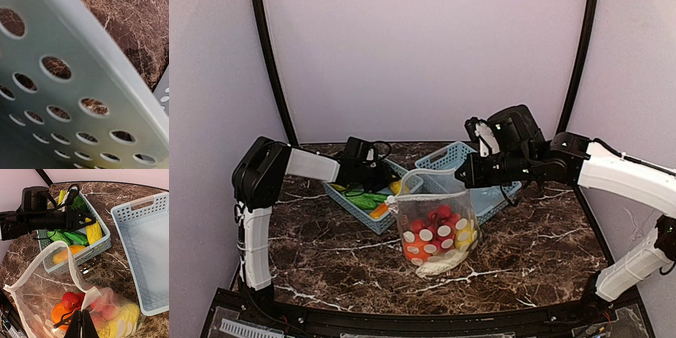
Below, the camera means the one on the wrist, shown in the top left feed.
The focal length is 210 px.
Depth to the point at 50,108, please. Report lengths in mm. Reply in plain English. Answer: Close to 64 mm.
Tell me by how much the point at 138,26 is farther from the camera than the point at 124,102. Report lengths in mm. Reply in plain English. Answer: Roughly 168 mm.
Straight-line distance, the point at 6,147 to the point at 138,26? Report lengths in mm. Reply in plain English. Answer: Straight line: 178 mm.
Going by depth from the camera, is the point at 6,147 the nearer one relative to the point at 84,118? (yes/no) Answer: no
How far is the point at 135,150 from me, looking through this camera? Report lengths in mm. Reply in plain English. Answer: Somewhere near 61 mm.
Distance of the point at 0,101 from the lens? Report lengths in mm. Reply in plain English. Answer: It's about 76 mm away.
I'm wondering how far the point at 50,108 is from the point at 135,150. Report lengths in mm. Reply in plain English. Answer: Roughly 30 mm in a straight line.
